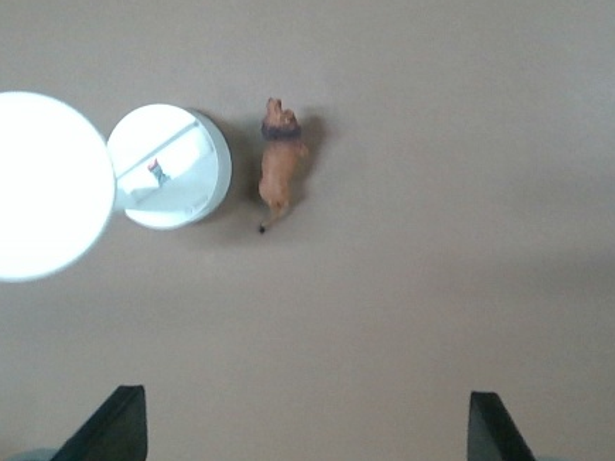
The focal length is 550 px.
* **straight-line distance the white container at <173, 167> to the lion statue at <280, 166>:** 120 millimetres
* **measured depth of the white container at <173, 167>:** 540 millimetres
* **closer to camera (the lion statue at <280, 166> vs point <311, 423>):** the lion statue at <280, 166>
